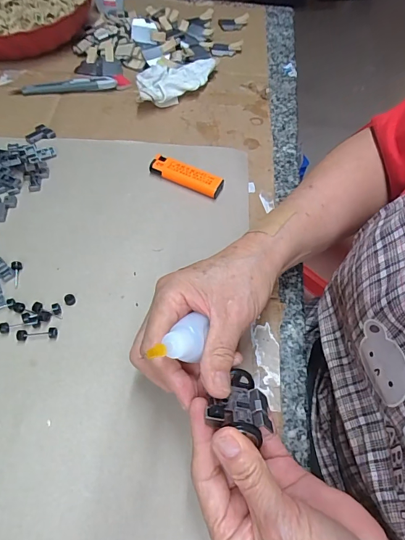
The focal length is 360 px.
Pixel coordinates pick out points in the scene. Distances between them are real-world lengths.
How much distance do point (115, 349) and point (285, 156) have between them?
0.313m

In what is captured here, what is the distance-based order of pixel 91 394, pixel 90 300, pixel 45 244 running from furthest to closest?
pixel 45 244
pixel 90 300
pixel 91 394

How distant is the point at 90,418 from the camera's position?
0.265 metres

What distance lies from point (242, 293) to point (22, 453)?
19.3 cm

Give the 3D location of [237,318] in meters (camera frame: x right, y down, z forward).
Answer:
(0.023, 0.032, 0.234)

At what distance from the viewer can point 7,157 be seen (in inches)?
16.18

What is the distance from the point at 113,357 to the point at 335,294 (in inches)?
7.39

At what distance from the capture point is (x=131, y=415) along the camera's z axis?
10.42 inches

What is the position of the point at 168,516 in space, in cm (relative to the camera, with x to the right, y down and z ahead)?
(-2.3, 16.6, 23.3)

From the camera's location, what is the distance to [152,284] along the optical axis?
1.103ft

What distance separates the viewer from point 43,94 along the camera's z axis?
48.6 centimetres

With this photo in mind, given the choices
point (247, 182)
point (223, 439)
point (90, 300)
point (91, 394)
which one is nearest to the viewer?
point (223, 439)

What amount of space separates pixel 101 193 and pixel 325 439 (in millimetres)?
324

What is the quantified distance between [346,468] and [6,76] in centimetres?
60.2

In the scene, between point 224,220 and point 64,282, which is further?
point 224,220

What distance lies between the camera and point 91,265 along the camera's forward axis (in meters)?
0.346

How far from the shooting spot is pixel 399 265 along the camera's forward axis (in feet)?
0.721

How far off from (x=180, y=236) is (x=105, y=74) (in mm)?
289

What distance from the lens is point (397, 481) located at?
20.0 centimetres

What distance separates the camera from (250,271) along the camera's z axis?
0.809 ft

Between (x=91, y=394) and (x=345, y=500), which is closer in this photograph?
(x=345, y=500)

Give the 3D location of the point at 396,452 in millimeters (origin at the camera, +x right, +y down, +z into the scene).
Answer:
(115, 109, 208)

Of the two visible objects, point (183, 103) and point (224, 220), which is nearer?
point (224, 220)
